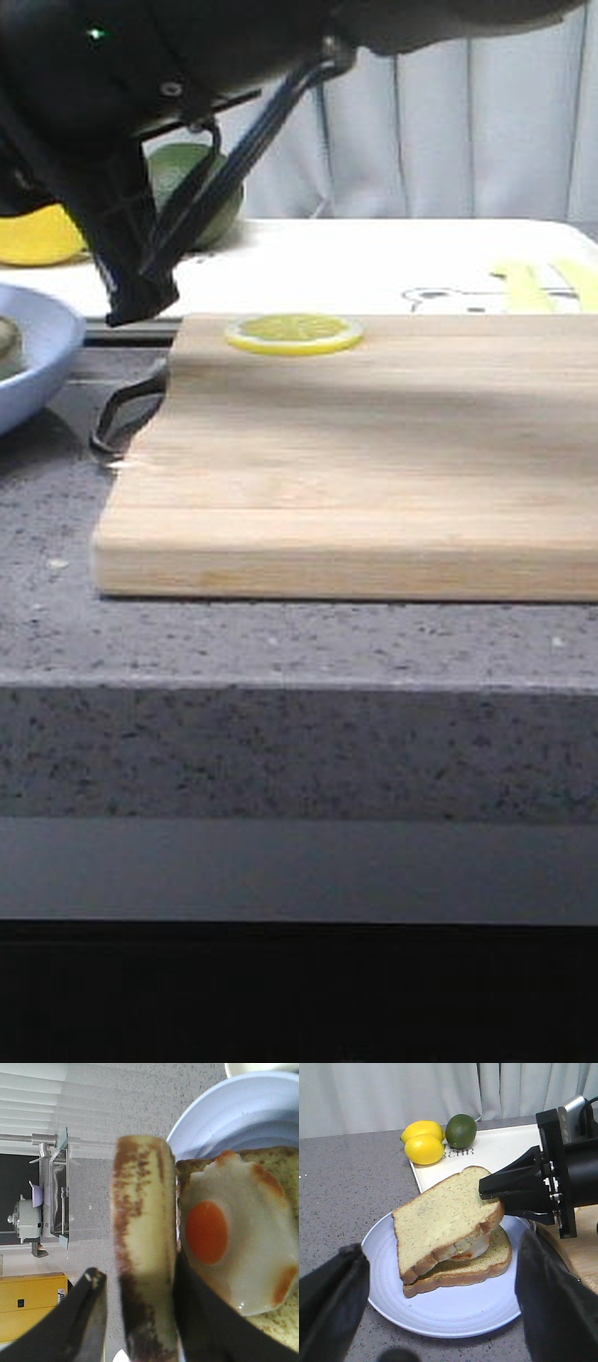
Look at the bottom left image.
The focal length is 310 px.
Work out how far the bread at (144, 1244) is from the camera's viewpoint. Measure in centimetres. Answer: roughly 10.2 cm
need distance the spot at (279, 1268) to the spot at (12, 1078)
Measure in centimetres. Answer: roughly 104.3 cm
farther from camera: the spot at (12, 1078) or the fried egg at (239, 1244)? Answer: the spot at (12, 1078)
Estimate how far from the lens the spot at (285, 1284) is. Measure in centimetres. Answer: roughly 14.3 cm
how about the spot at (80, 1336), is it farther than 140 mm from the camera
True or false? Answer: false
